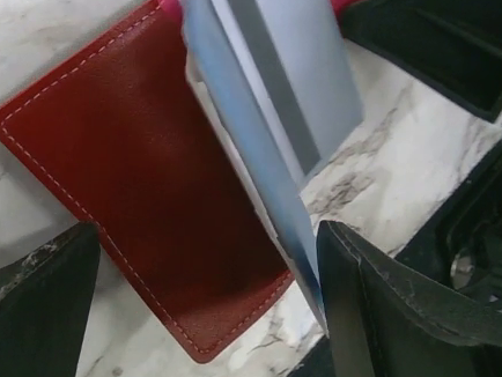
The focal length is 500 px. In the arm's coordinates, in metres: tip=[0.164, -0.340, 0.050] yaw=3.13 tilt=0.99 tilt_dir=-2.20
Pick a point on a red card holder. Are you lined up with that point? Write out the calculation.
Red card holder: pixel (105, 128)
Going straight down, the gripper lands at: (163, 218)
Offset right in the picture: about -0.018 m
Offset up in the picture: about 0.031 m
Picture right, in the arm's axes = (cos(yaw), sin(yaw)) = (cos(3.13), sin(3.13)) = (-1.000, 0.012)
Picture up, in the arm's axes = (-sin(yaw), cos(yaw)) = (-0.012, -1.000)
Move = offset right * picture right + offset up * picture up = -0.018 * (-1.000, 0.012) + 0.031 * (-0.012, -1.000) = (0.018, -0.031) m
Goal = tip + move = (0.164, -0.340) + (0.018, -0.031) = (0.182, -0.371) m
Distance to move = sqrt(0.018^2 + (-0.031)^2) = 0.036 m
Lined up (within 0.02 m)? 0.036 >= 0.02, so no
